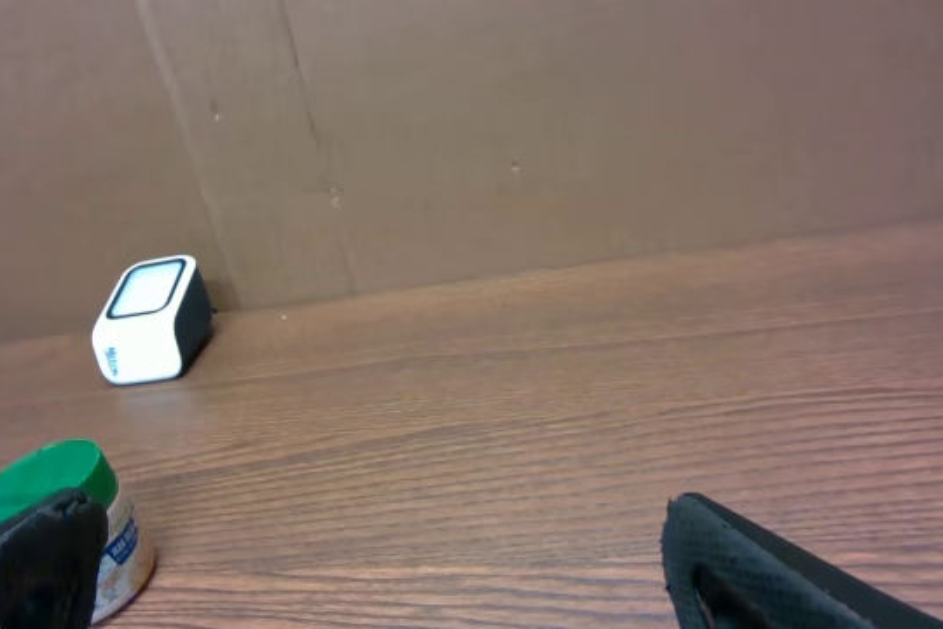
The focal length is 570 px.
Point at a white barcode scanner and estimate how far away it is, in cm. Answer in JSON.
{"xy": [152, 329], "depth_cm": 54.3}
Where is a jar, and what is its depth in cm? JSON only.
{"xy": [68, 463], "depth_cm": 31.1}
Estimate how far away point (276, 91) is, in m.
0.572
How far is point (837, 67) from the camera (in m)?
0.492
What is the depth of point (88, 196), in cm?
65.8
